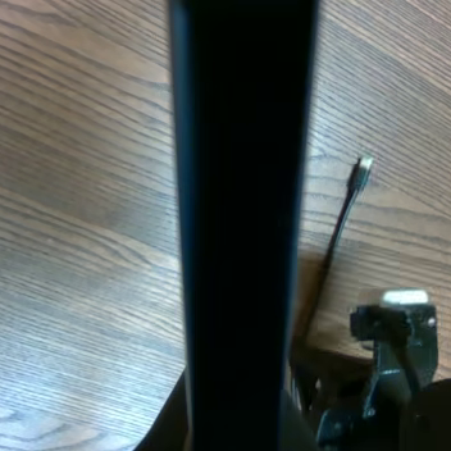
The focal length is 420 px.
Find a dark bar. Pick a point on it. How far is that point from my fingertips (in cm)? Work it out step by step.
Where the fingertips would meet: pixel (232, 378), depth ≈ 9.5 cm
Dark bar: pixel (242, 44), depth ≈ 4.0 cm
Ahead = object depth - fingertip depth = 4.0 - 9.5 = -5.5 cm
Right of the fingertips ≈ 0.2 cm
Down from the fingertips ≈ -5.2 cm
Straight-line distance = √(ahead² + right² + down²) = √((-5.5)² + 0.2² + (-5.2)²) = 7.6 cm
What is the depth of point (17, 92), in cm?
27.6
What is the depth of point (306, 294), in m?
0.356
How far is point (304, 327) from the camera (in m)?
0.362
